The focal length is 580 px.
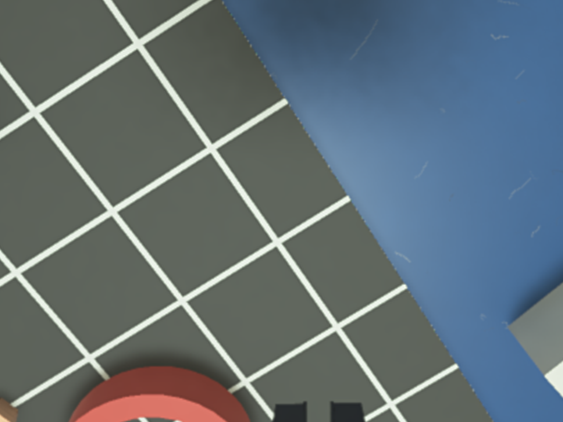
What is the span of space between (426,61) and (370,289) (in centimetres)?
12.0

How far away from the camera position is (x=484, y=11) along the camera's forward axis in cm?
26.3

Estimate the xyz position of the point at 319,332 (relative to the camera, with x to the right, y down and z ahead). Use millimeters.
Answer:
(20, 64, 312)

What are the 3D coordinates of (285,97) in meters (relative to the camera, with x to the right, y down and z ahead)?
(0.002, -0.054, 0.275)

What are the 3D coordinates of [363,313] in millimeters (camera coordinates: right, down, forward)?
(44, 54, 309)

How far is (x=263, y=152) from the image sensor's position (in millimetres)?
281

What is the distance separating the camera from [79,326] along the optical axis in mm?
309

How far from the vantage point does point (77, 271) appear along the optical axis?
0.981ft

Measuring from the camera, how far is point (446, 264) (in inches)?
11.96

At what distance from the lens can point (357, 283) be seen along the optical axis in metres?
0.30

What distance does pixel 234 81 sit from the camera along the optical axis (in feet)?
0.89

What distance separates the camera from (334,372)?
1.051 feet

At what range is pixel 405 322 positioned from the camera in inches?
12.26
